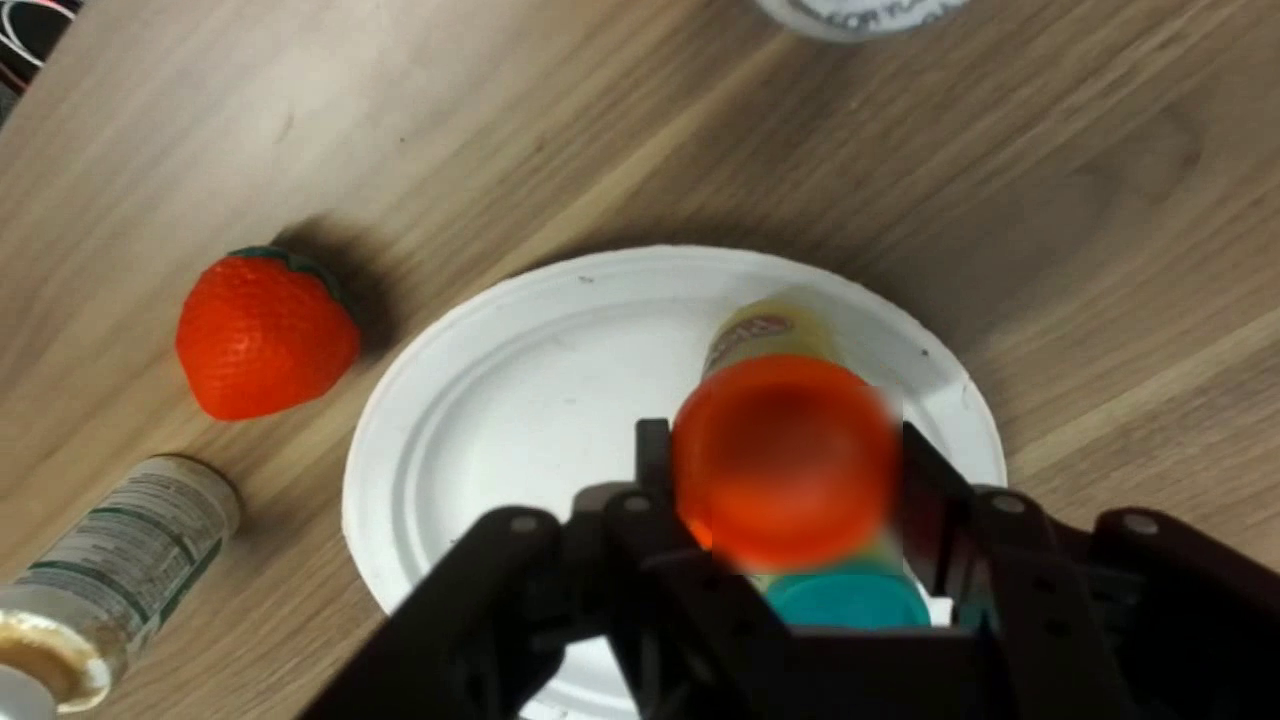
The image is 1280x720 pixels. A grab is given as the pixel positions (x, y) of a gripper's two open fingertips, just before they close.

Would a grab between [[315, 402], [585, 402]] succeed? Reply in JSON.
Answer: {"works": false, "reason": "finger_hits_object"}

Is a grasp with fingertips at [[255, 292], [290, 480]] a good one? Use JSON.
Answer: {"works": false, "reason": "finger_hits_object"}

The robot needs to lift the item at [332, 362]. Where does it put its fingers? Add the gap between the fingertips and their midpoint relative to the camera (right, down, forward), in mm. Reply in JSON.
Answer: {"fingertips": [[194, 225], [377, 391]], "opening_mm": 68, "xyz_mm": [-104, -15, 217]}

